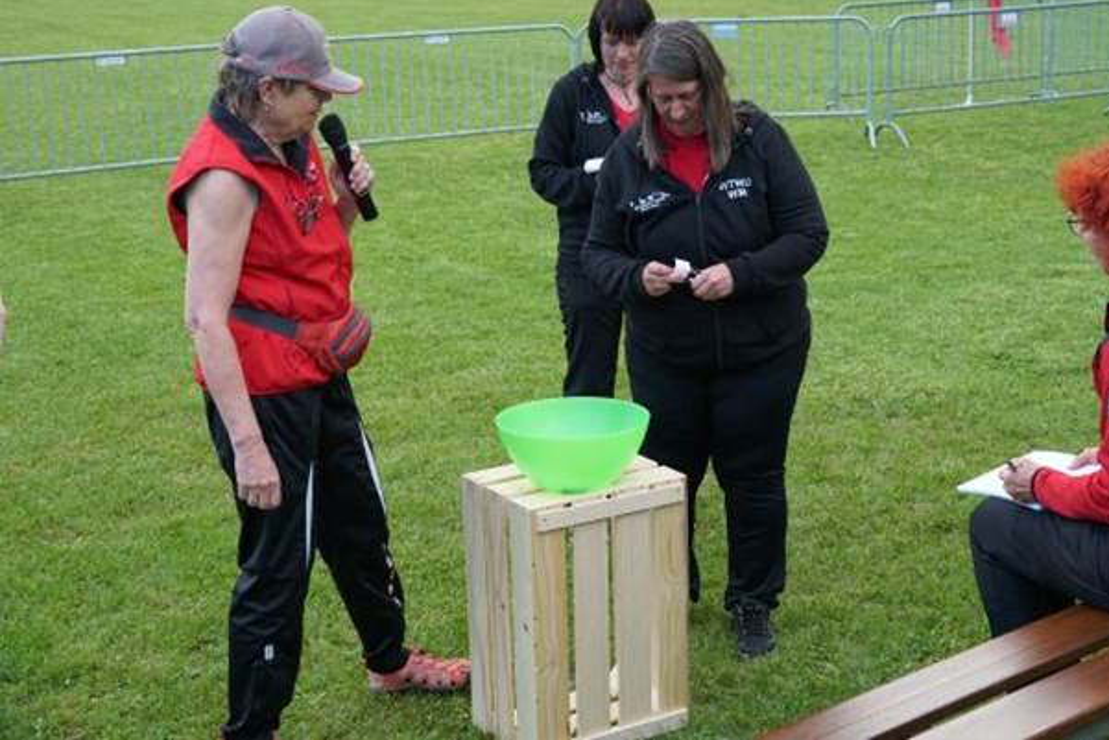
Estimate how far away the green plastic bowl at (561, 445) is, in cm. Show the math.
Edge pixels: (494, 426), (648, 426)
Physical size ≈ 38.2 cm
Size in the image = 648 − 494 = 154 px
Focal length ≈ 1520 px
Distance = focal length × physical size ÷ size in the image = 1520 × 38.2 ÷ 154 = 377.0 cm
